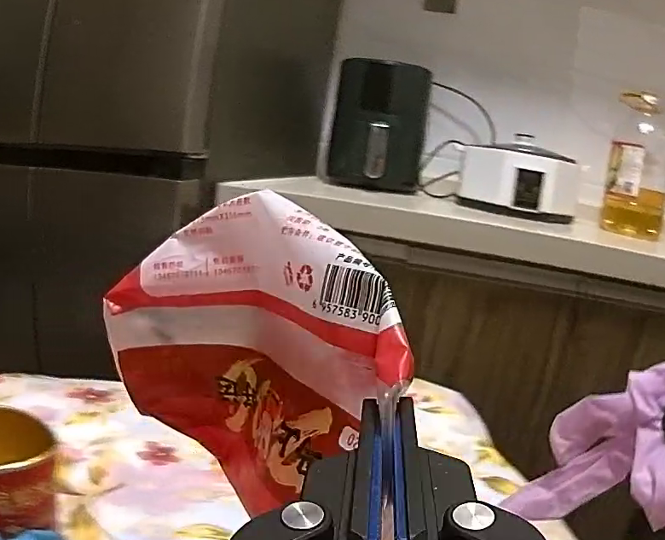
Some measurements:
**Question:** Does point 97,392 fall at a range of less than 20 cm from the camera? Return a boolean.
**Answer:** False

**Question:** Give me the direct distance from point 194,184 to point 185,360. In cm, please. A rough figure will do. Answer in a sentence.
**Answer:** Point 194,184 and point 185,360 are 70 cm apart.

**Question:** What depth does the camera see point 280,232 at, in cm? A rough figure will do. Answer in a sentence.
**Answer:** In this image, the depth of point 280,232 is roughly 16 cm.

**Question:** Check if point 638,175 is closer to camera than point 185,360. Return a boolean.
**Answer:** False

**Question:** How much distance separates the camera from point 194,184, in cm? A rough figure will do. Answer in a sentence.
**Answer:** From the viewpoint of this photo, point 194,184 is 83 cm away.

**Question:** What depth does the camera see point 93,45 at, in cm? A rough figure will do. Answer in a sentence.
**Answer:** Along the camera's viewing axis, point 93,45 is 78 cm out.

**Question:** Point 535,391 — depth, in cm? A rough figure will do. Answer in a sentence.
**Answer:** Point 535,391 sits 82 cm from the camera.

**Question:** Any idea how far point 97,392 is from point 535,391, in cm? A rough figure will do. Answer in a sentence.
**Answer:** The vector from point 97,392 to point 535,391 has a length of 69 cm.

